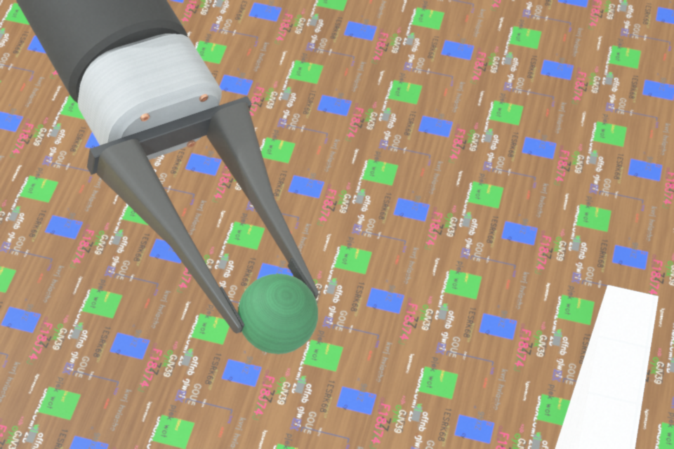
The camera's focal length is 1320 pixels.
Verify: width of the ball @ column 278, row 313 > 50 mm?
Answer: no
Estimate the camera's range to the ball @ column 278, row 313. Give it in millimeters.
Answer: 632 mm
